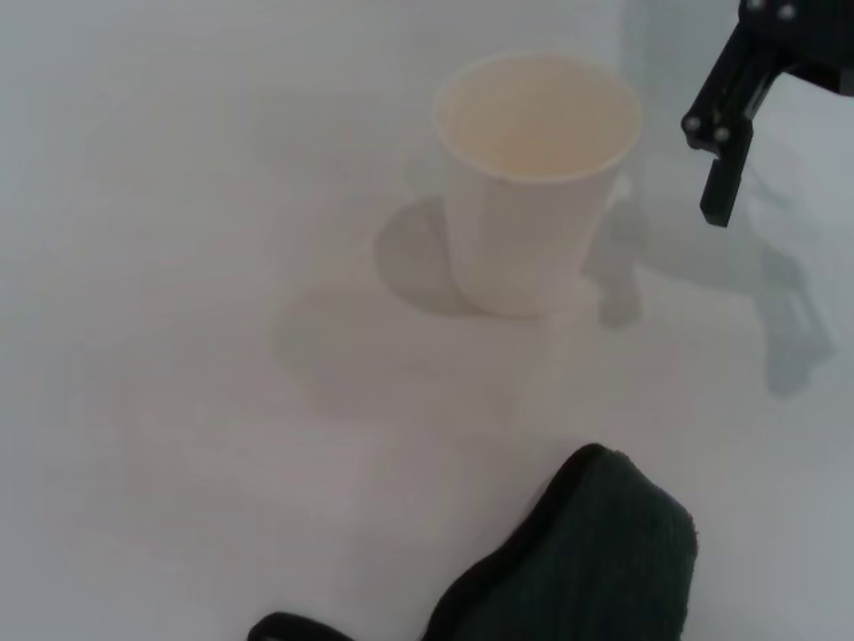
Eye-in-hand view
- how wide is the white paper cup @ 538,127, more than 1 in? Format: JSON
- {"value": true}
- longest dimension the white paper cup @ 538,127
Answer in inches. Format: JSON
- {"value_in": 3.8}
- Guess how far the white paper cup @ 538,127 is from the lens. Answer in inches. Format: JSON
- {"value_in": 12.1}
